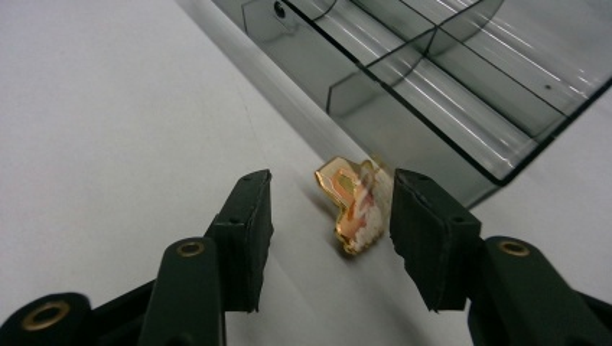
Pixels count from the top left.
- real distance the surface at (335, 257) to the surface at (569, 59) (metres): 0.167
- the surface at (98, 232) vs the surface at (569, 59) nearer camera: surface at (98, 232)
- distant one of the surface at (116, 113), the surface at (335, 257): surface at (116, 113)
